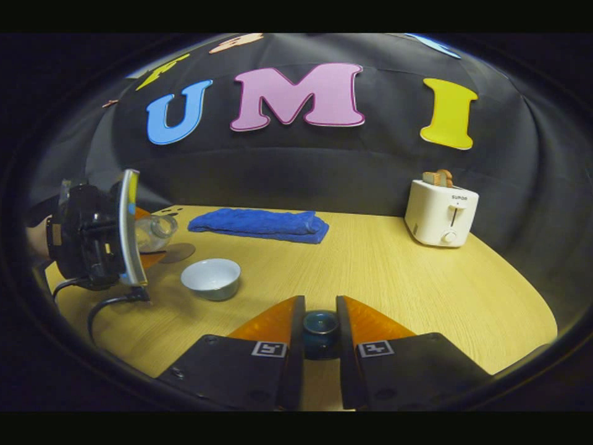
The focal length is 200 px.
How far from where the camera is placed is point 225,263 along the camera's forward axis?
0.925ft

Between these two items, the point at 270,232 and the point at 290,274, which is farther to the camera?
the point at 270,232

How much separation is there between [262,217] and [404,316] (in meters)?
0.449

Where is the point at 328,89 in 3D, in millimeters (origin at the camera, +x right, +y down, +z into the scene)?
(73, -419, 425)

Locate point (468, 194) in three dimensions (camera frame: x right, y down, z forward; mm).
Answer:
(359, -71, 296)

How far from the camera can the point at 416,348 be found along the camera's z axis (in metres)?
0.055

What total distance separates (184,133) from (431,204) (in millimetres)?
773

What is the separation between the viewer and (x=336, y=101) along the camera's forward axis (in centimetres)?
43.7

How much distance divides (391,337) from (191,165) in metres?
0.758

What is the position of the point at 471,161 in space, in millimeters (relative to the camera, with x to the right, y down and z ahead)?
(526, -225, 400)

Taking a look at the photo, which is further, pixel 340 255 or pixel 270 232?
pixel 270 232

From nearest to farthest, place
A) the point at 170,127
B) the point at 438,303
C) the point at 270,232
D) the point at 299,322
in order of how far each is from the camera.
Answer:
the point at 299,322
the point at 438,303
the point at 270,232
the point at 170,127

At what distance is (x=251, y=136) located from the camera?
536mm

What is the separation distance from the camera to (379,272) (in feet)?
1.036

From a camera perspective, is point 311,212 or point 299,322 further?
point 311,212

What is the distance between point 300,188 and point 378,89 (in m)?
0.416

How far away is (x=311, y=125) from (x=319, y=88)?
131mm

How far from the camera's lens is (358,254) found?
38.5 cm

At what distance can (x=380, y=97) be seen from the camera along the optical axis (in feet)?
1.319

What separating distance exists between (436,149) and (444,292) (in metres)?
0.452

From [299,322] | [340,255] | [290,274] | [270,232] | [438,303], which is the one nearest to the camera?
[299,322]

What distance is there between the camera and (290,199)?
0.638m

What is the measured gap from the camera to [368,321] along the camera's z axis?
0.095 m
